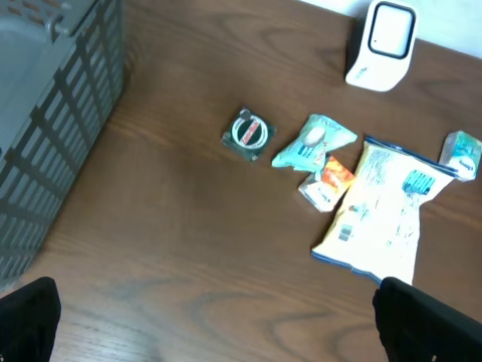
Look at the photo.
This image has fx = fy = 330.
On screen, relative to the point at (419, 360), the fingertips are higher.
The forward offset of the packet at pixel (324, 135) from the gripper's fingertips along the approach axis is 40.3 cm.
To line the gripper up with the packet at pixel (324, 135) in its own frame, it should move 16.7 cm right and 8.2 cm down.
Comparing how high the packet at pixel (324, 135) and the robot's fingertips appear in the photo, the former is higher.
